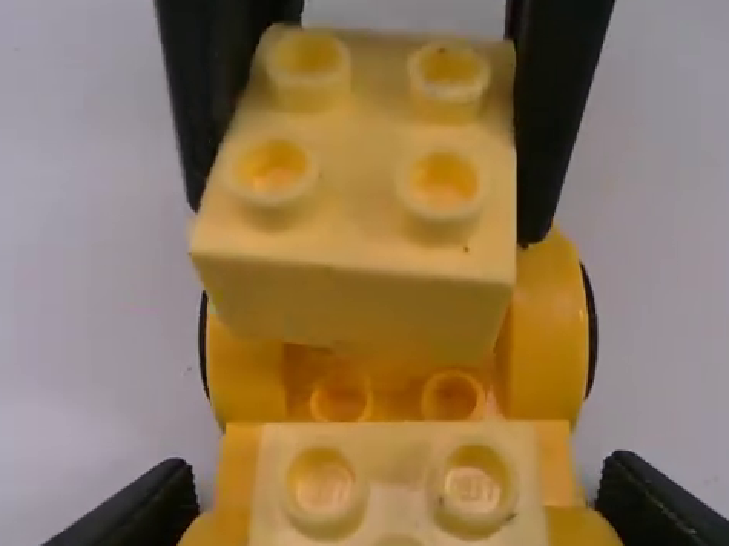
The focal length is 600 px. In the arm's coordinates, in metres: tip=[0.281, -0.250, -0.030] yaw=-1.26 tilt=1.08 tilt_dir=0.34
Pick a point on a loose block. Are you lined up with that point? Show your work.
Loose block: pixel (358, 233)
Where the gripper would land, going straight down: (398, 488)
Error right in the image ≈ 0.000 m
Error up in the image ≈ 0.012 m
Image right, in the arm's axes = (cos(yaw), sin(yaw)) = (cos(-1.26), sin(-1.26)) = (0.306, -0.952)
Image up, in the arm's axes = (-sin(yaw), cos(yaw)) = (0.952, 0.306)
Move = error right × image right + error up × image up = 0.000 × (0.306, -0.952) + 0.012 × (0.952, 0.306) = (0.011, 0.004) m
New position = tip + move = (0.281, -0.250) + (0.011, 0.004) = (0.292, -0.246) m
Length of the move = √(0.011² + 0.004²) = 0.012 m
Lined up (within 0.02 m)? 0.012 < 0.02, so yes
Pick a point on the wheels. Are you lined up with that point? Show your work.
Wheels: pixel (553, 333)
Where the gripper would land, going straight down: (398, 488)
Error right in the image ≈ 0.023 m
Error up in the image ≈ 0.013 m
Image right, in the arm's axes = (cos(yaw), sin(yaw)) = (cos(-1.26), sin(-1.26)) = (0.306, -0.952)
Image up, in the arm's axes = (-sin(yaw), cos(yaw)) = (0.952, 0.306)
Move = error right × image right + error up × image up = 0.023 × (0.306, -0.952) + 0.013 × (0.952, 0.306) = (0.019, -0.018) m
New position = tip + move = (0.281, -0.250) + (0.019, -0.018) = (0.300, -0.268) m
Length of the move = √(0.019² + (-0.018)²) = 0.026 m
Lined up (within 0.02 m)? 0.026 ≥ 0.02, so no
